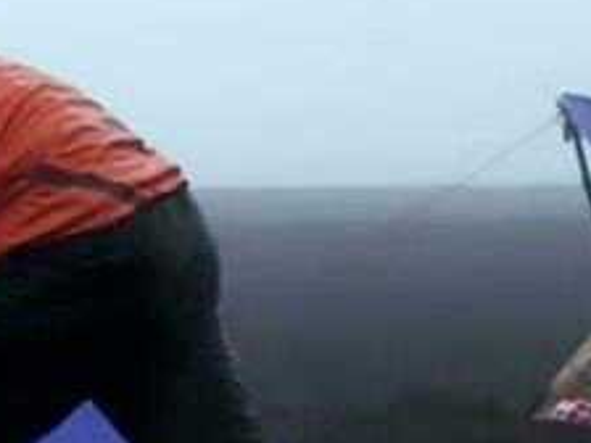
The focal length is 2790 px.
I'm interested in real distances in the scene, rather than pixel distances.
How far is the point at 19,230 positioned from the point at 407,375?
10.6m

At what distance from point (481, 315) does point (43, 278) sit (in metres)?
18.4

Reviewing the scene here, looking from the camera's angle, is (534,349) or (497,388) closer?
(497,388)

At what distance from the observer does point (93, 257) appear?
4.29 m

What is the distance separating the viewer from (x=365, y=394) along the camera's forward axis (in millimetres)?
13512

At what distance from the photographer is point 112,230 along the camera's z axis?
4.31 m

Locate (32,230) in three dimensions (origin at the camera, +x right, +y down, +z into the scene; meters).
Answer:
(-0.40, 0.01, 4.28)

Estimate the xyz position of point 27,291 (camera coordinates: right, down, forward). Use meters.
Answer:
(-0.41, 0.11, 4.25)

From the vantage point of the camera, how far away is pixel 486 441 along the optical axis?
10288 millimetres

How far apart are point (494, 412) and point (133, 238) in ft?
23.9

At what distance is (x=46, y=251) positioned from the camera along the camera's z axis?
4.27m

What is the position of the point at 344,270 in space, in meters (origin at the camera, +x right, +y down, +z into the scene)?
(0.67, 0.67, 38.56)

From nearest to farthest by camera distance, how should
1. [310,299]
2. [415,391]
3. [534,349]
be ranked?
1. [415,391]
2. [534,349]
3. [310,299]

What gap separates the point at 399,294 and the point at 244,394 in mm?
24874

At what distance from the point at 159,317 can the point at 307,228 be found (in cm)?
6882

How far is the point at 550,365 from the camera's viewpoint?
49.5 feet

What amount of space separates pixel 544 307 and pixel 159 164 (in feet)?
63.9

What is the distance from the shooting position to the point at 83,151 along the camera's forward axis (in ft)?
14.4

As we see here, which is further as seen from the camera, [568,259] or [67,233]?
[568,259]

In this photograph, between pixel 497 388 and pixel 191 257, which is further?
pixel 497 388

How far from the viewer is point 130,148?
14.6ft

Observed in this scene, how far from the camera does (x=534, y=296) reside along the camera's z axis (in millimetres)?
26498

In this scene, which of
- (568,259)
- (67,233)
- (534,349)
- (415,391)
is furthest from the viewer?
(568,259)
